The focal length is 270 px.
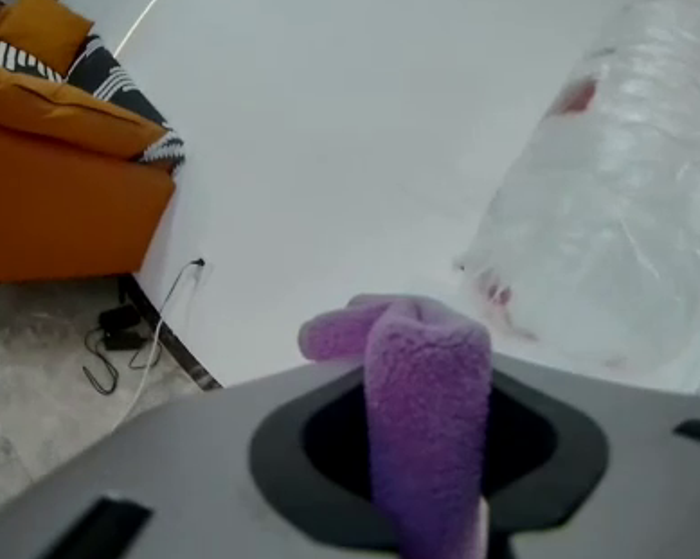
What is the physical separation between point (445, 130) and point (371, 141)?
19.2cm

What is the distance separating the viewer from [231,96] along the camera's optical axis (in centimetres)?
76.8

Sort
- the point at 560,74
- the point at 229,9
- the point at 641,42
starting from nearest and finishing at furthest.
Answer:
the point at 641,42
the point at 560,74
the point at 229,9

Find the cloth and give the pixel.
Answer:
(425,432)

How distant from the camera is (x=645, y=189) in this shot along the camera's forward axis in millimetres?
112

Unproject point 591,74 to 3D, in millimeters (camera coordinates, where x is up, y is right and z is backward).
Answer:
(184, 216, -137)

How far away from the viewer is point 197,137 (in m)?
0.827

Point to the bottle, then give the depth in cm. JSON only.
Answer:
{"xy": [646, 204], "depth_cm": 11.3}

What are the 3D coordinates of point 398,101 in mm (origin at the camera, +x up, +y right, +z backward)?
(457, 106, -595)

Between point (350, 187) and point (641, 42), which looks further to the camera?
point (350, 187)

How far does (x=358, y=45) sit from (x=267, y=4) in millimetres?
476

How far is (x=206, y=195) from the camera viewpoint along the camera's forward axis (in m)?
0.827

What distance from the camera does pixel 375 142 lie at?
630 mm

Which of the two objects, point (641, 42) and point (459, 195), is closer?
point (641, 42)

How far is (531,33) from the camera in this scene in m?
0.435

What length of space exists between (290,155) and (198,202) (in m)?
0.360

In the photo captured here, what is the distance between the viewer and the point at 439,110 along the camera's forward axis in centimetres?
56.3

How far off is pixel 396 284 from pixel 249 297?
42.7 centimetres

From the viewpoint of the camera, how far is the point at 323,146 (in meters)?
0.677
